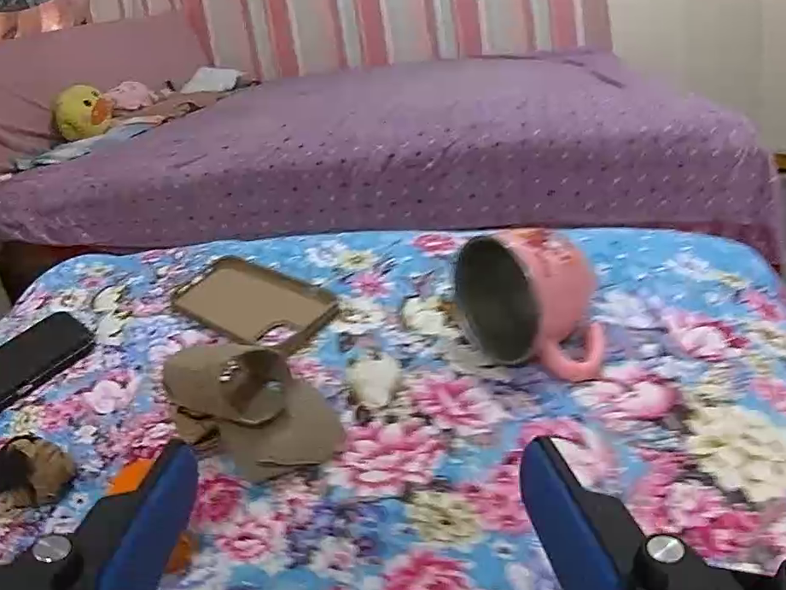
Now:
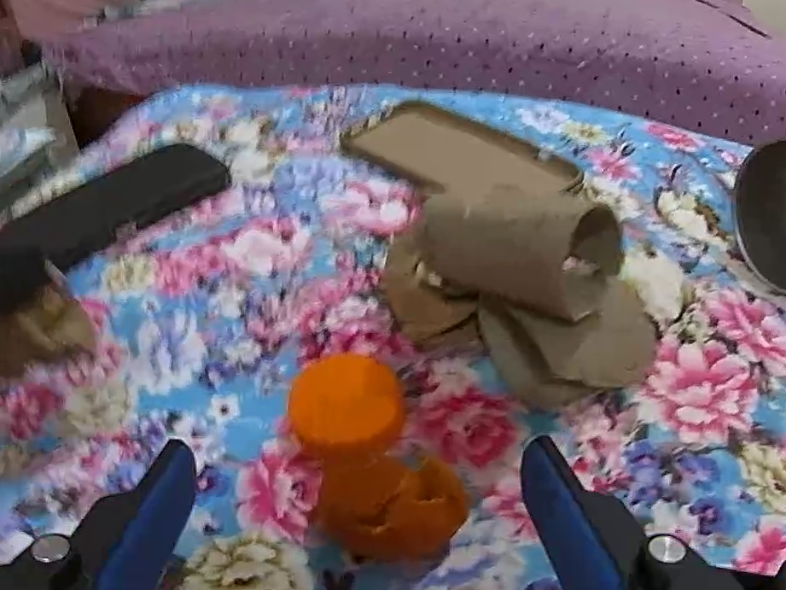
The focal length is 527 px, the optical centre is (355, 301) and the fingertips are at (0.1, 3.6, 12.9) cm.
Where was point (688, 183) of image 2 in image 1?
[436, 285]
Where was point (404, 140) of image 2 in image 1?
[214, 294]
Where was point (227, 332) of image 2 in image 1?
[85, 453]
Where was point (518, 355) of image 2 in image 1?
[242, 450]
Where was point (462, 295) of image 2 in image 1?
[202, 416]
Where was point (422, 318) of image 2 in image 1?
[186, 432]
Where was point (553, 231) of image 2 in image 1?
[211, 377]
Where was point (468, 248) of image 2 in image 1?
[182, 388]
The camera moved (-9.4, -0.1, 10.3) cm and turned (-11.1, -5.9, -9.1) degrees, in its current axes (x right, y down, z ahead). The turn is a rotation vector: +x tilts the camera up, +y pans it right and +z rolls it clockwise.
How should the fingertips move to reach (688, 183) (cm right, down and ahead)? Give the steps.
In image 1: (436, 285)
Lens distortion: too large to triangulate
Depth ≈ 26.4 cm
Right of the camera ≈ 19.9 cm
Down from the camera ≈ -7.1 cm
Offset = (right, down, depth) − fingertips = (19.9, -7.1, 26.4) − (0.1, 3.6, 12.9) = (19.8, -10.7, 13.5) cm
Is that point where the fingertips would close? no
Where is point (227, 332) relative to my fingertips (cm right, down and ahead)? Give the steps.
In image 1: (85, 453)
Lens distortion: too large to triangulate
Depth ≈ 21.4 cm
Right of the camera = (x − centre x) × depth ÷ focal length = (227 − 355) × 21.4 ÷ 527 = -5.2 cm
Down from the camera = (y − centre y) × depth ÷ focal length = (332 − 301) × 21.4 ÷ 527 = 1.3 cm
Offset = (right, down, depth) − fingertips = (-5.2, 1.3, 21.4) − (0.1, 3.6, 12.9) = (-5.3, -2.3, 8.5) cm
Is that point where the fingertips would close? no
